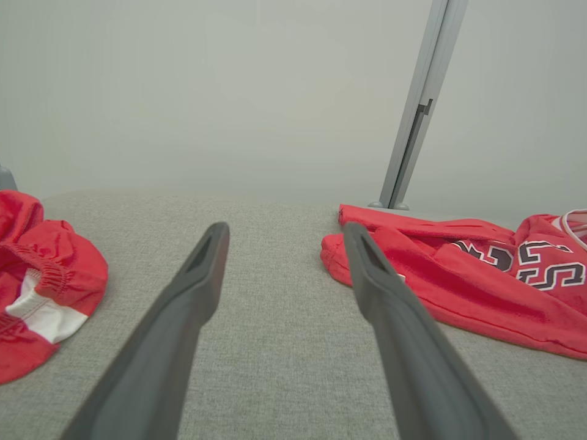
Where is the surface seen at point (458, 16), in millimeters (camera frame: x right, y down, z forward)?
(327, -405, 571)

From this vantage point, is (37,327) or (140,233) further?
(140,233)

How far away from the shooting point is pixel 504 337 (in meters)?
0.247

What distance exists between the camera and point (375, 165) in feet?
2.400

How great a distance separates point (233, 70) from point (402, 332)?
67.5 cm

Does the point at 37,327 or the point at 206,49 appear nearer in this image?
the point at 37,327

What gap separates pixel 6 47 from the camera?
602 mm

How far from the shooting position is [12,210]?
287 millimetres

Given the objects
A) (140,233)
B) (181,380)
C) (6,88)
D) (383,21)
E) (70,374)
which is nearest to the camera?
(181,380)

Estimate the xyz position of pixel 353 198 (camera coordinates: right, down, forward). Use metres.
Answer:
(0.153, -0.055, 0.770)

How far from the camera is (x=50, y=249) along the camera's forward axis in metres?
0.238

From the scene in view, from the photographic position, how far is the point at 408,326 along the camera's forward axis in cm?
6.7

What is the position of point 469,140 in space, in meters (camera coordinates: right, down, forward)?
(0.416, -0.188, 0.697)

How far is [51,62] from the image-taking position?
61.9 centimetres

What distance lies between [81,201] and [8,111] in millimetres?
503

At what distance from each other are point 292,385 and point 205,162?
0.623 meters

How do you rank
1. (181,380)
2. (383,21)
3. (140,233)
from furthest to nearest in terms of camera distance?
(383,21), (140,233), (181,380)

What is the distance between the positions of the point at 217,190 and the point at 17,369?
0.596 metres

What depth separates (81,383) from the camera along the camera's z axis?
196 millimetres

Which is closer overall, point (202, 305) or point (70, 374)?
point (202, 305)

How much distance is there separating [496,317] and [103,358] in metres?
0.311

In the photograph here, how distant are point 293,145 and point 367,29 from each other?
0.283 m

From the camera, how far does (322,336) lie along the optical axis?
9.43 inches
